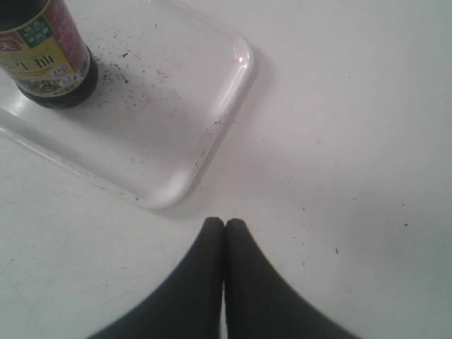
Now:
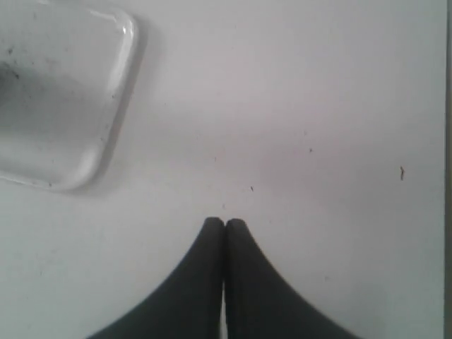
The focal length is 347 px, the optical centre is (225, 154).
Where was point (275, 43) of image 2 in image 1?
[388, 101]
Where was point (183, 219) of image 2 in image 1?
hidden
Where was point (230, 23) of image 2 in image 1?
[345, 71]
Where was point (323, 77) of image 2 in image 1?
[432, 148]
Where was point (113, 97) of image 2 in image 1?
[215, 123]
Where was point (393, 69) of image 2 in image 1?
out of view
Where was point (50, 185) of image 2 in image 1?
[136, 200]
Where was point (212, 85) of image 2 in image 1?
[314, 132]
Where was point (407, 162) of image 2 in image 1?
out of view
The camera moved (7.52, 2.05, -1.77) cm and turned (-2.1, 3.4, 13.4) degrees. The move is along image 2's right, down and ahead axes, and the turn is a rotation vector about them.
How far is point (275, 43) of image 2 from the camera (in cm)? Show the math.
In image 1: (388, 101)
Lens distortion: small
With the camera's turn undone = (388, 101) rotated by (2.1, -3.4, -13.4) degrees = (347, 56)
Disparity in x = 347 - 275 = 72 px
Pixels from centre = 347 - 225 = 122 px
Depth = (focal length * move right - pixels from centre * move ahead) / disparity = (347 * 7.52 - 122 * (-1.77)) / 72 = (2609.44 - (-215.94)) / 72 = 2825.38 / 72 = 39.2 cm
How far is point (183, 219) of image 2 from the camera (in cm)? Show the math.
In image 1: hidden, so can't triangulate
Depth ≈ 34.0 cm
